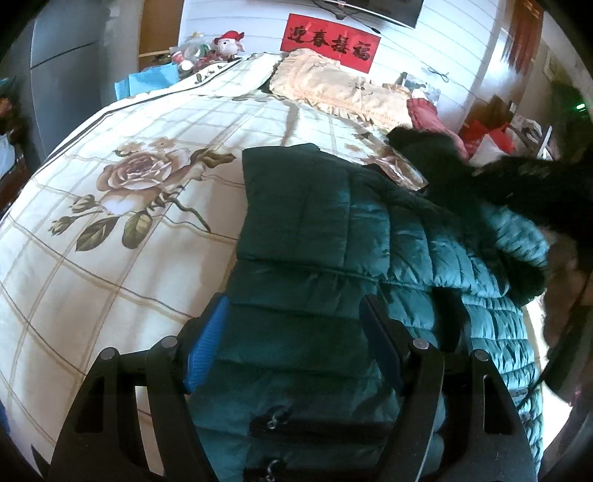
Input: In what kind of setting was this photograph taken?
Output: A bedroom in a home.
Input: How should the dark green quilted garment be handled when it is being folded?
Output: Gently, smoothing it without snagging the fabric.
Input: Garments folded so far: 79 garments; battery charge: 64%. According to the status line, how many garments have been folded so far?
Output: A total of 79 garments have been folded so far.
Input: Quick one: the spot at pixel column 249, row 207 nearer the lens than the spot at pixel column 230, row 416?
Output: No
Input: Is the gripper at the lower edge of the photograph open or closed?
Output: Open
